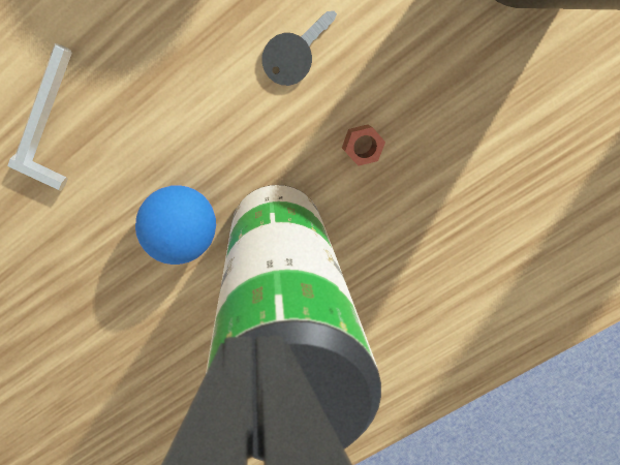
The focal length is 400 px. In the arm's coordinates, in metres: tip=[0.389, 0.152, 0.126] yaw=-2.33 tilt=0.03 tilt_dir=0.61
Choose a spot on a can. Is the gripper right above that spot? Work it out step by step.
Can: at (297, 305)
Where the gripper would land: (257, 180)
Error right in the image ≈ 0.012 m
Error up in the image ≈ -0.001 m
Image right, in the arm's axes = (cos(yaw), sin(yaw)) = (cos(-2.33), sin(-2.33)) = (-0.688, -0.725)
Image up, in the arm's axes = (-sin(yaw), cos(yaw)) = (0.725, -0.688)
Move = error right * image right + error up * image up = 0.012 * (-0.688, -0.725) + (-0.001) * (0.725, -0.688) = (-0.009, -0.008) m
New position = tip + move = (0.389, 0.152) + (-0.009, -0.008) = (0.380, 0.144) m
Distance to move = sqrt((-0.009)^2 + (-0.008)^2) = 0.012 m
Lined up (within 0.02 m)? 0.012 < 0.02, so yes
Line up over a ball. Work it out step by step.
Ball: at (176, 224)
Where the gripper would land: (257, 180)
Error right in the image ≈ -0.040 m
Error up in the image ≈ -0.010 m
Image right, in the arm's axes = (cos(yaw), sin(yaw)) = (cos(-2.33), sin(-2.33)) = (-0.688, -0.725)
Image up, in the arm's axes = (-sin(yaw), cos(yaw)) = (0.725, -0.688)
Move = error right * image right + error up * image up = -0.040 * (-0.688, -0.725) + (-0.010) * (0.725, -0.688) = (0.020, 0.036) m
New position = tip + move = (0.389, 0.152) + (0.020, 0.036) = (0.409, 0.188) m
Distance to move = sqrt(0.020^2 + 0.036^2) = 0.041 m
Lined up to begin with (within 0.02 m)? 0.041 >= 0.02, so no
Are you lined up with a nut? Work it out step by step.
Nut: at (373, 149)
Where the gripper would land: (257, 180)
Error right in the image ≈ 0.064 m
Error up in the image ≈ 0.020 m
Image right, in the arm's axes = (cos(yaw), sin(yaw)) = (cos(-2.33), sin(-2.33)) = (-0.688, -0.725)
Image up, in the arm's axes = (-sin(yaw), cos(yaw)) = (0.725, -0.688)
Move = error right * image right + error up * image up = 0.064 * (-0.688, -0.725) + 0.020 * (0.725, -0.688) = (-0.030, -0.060) m
New position = tip + move = (0.389, 0.152) + (-0.030, -0.060) = (0.359, 0.092) m
Distance to move = sqrt((-0.030)^2 + (-0.060)^2) = 0.067 m
Lined up (within 0.02 m)? 0.067 >= 0.02, so no
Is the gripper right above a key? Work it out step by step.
Key: at (292, 53)
Where the gripper would land: (257, 180)
Error right in the image ≈ 0.019 m
Error up in the image ≈ 0.070 m
Image right, in the arm's axes = (cos(yaw), sin(yaw)) = (cos(-2.33), sin(-2.33)) = (-0.688, -0.725)
Image up, in the arm's axes = (-sin(yaw), cos(yaw)) = (0.725, -0.688)
Move = error right * image right + error up * image up = 0.019 * (-0.688, -0.725) + 0.070 * (0.725, -0.688) = (0.038, -0.062) m
New position = tip + move = (0.389, 0.152) + (0.038, -0.062) = (0.427, 0.090) m
Distance to move = sqrt(0.038^2 + (-0.062)^2) = 0.073 m
Lined up (within 0.02 m)? 0.073 >= 0.02, so no
